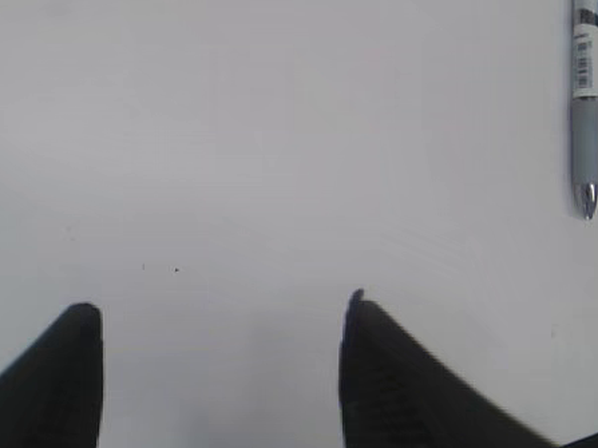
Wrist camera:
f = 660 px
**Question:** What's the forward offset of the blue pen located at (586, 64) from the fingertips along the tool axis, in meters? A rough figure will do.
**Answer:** 0.20 meters

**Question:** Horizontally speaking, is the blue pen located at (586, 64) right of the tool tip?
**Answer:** yes

